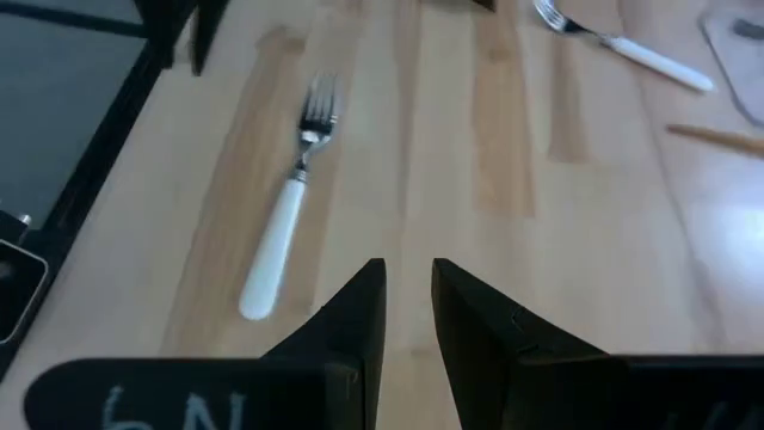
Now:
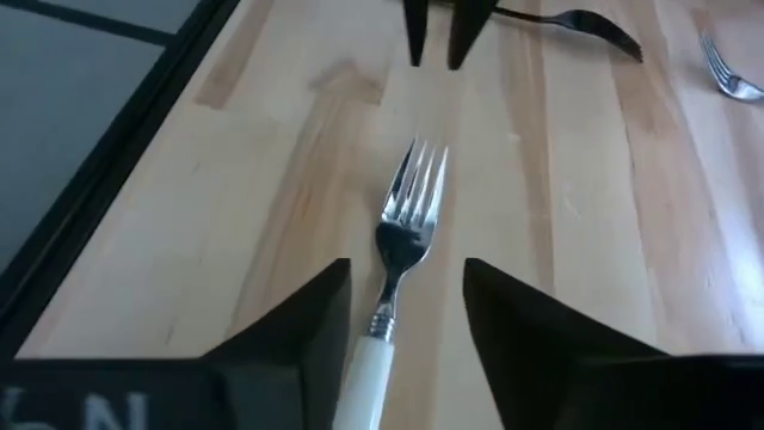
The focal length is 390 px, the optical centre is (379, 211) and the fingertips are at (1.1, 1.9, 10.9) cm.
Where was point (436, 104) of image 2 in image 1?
[342, 49]
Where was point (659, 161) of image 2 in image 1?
[495, 79]
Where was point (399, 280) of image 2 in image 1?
[310, 152]
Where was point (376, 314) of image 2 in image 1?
[295, 170]
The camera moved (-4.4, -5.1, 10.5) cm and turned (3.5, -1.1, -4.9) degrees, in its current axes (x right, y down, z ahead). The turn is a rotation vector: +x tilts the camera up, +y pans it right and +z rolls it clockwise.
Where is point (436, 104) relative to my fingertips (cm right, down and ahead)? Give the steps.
Match in image 1: (342, 49)
Lens distortion: small
With the camera's turn undone = (342, 49) rotated by (-3.5, 1.1, 4.9) degrees = (363, 74)
Shift in x = 363 - 436 = -73 px
Pixels from centre = 363 - 379 = -16 px
Depth = (focal length × move right - pixels from centre × move ahead) / shift = (390 × (-4.4) - (-16) × 10.5) / (-73) = (-1716 - (-168)) / (-73) = -1548 / (-73) = 21.2 cm
Right of the camera = (x - centre x) × depth / focal length = (436 - 379) × 21.2 / 390 = 3.1 cm
Down from the camera = (y - centre y) × depth / focal length = (104 - 211) × 21.2 / 390 = -5.8 cm
Offset = (right, down, depth) - fingertips = (3.1, -5.8, 21.2) - (1.1, 1.9, 10.9) = (2.0, -7.7, 10.3) cm
Between the fingers? no
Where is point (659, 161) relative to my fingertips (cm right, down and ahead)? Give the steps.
Match in image 1: (495, 79)
Lens distortion: small
With the camera's turn undone = (495, 79) rotated by (-3.5, 1.1, 4.9) degrees = (511, 115)
Shift in x = 511 - 659 = -148 px
Pixels from centre = 511 - 379 = 132 px
Depth = (focal length × move right - pixels from centre × move ahead) / shift = (390 × (-4.4) - 132 × 10.5) / (-148) = (-1716 - 1386) / (-148) = -3102 / (-148) = 21.0 cm
Right of the camera ≈ 15.3 cm
Down from the camera ≈ -2.7 cm
Offset = (right, down, depth) - fingertips = (15.3, -2.7, 21.0) - (1.1, 1.9, 10.9) = (14.2, -4.6, 10.1) cm
Between the fingers? no
